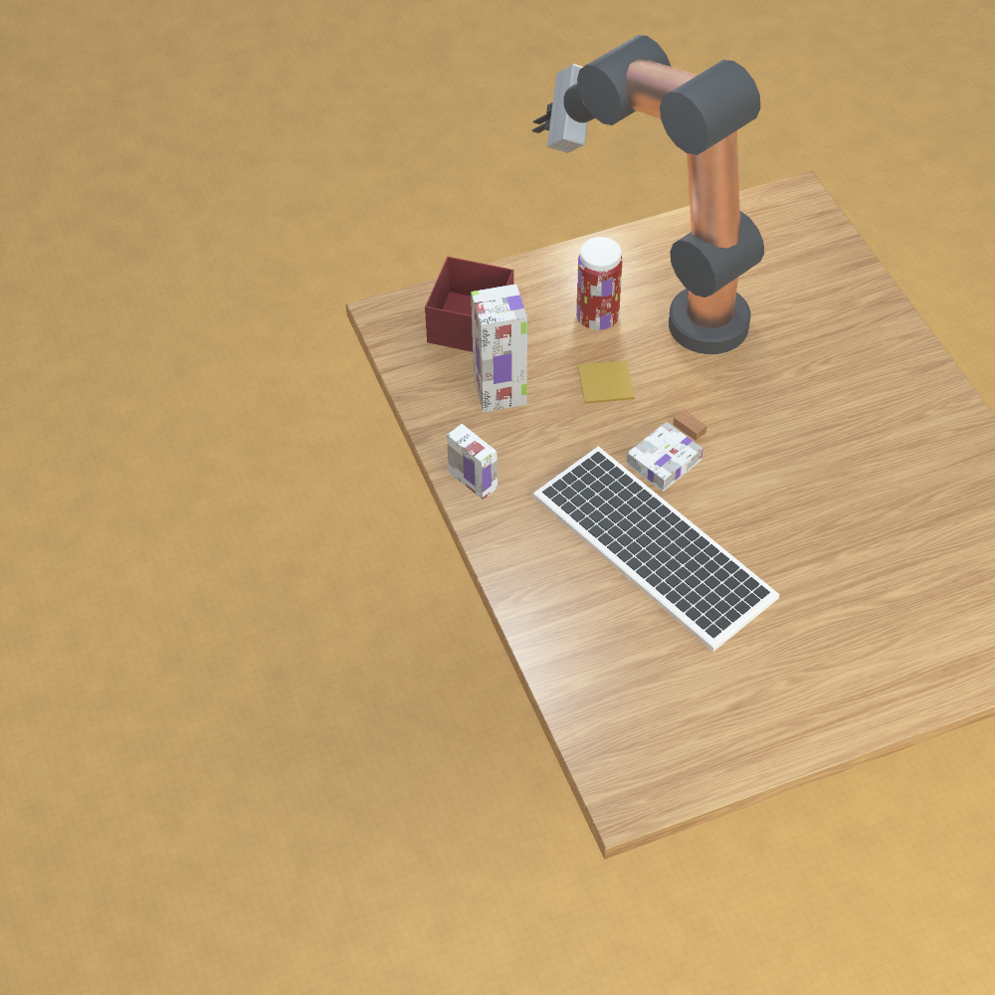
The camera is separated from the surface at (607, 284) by 2.71 m.
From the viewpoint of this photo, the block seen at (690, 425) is 2.65 m away.
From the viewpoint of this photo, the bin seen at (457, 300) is 2.83 m away.
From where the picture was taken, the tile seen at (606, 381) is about 2.72 m away.
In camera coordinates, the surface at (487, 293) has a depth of 2.58 m.
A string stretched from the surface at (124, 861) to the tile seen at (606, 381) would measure 1.10 m.
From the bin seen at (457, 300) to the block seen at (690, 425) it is 0.44 m.
